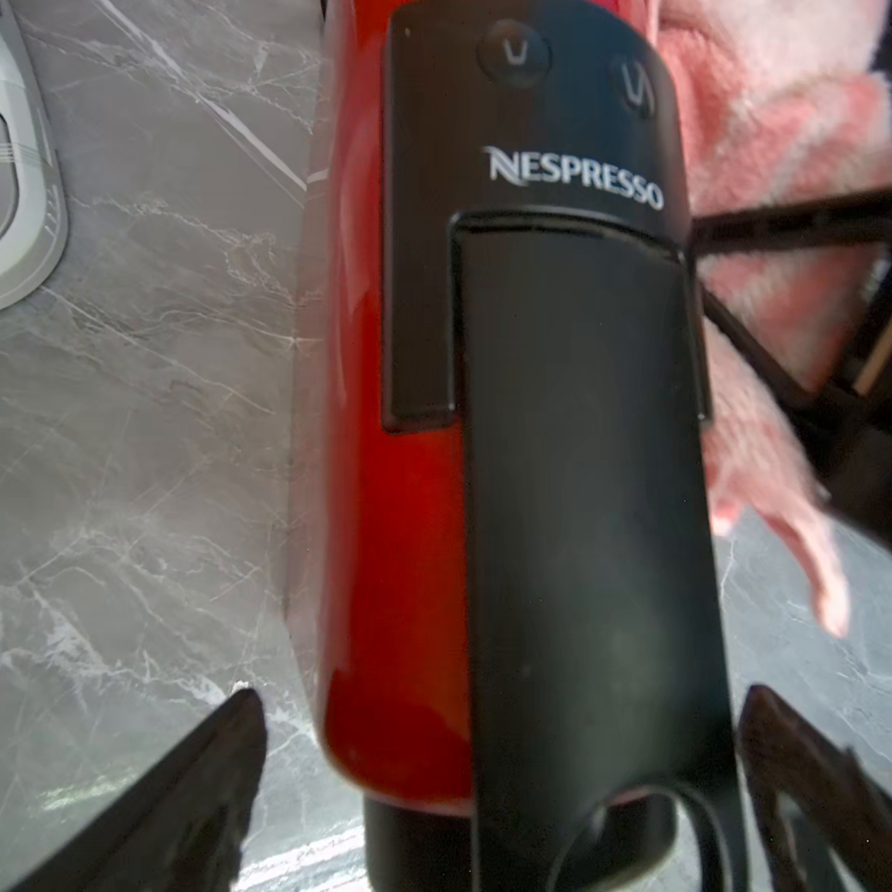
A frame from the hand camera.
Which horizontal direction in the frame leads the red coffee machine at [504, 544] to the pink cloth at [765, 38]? Right
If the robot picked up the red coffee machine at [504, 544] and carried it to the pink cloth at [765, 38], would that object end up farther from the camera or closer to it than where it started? Farther
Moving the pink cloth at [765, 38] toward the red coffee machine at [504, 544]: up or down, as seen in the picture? Down
